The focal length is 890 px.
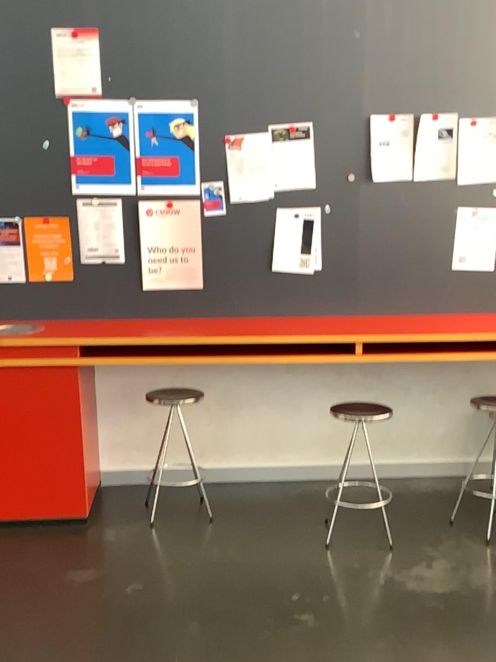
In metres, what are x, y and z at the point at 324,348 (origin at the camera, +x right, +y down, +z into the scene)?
(0.36, 0.08, 4.19)

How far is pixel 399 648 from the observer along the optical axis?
2975 millimetres

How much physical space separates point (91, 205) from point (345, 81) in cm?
135

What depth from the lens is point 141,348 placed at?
4041 millimetres

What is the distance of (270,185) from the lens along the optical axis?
4.36m

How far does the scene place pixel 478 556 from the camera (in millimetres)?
3722

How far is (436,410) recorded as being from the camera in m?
4.71

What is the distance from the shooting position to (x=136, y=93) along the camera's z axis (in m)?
4.26

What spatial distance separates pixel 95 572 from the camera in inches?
142

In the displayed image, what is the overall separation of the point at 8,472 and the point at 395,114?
2.49m

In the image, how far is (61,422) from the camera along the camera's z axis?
400cm

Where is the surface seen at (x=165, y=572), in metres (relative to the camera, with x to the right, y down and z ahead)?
(-0.34, 1.00, 3.61)

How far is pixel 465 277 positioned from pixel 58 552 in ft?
7.79

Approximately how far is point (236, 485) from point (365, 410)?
80cm

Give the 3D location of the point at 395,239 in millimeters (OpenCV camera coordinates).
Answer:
(731, -451, 4430)

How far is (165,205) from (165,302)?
46 cm

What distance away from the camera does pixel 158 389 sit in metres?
4.54
